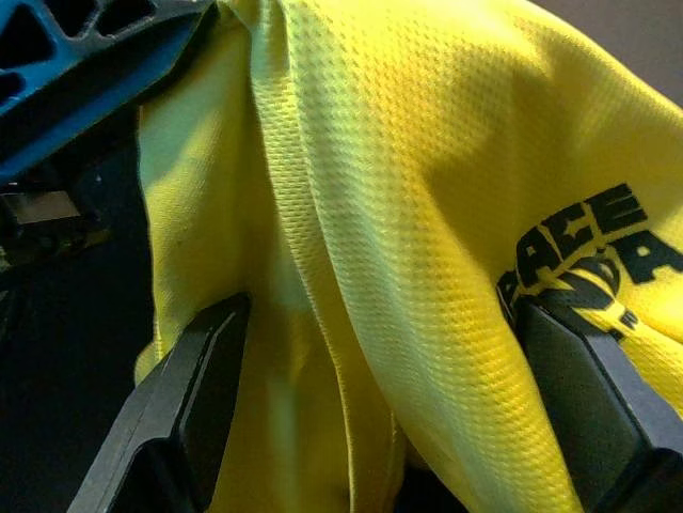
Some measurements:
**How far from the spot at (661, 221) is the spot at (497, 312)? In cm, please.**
5.8 centimeters

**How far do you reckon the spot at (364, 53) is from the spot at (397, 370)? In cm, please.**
5.7 centimeters

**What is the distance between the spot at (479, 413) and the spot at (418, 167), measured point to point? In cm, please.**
4.0 centimeters

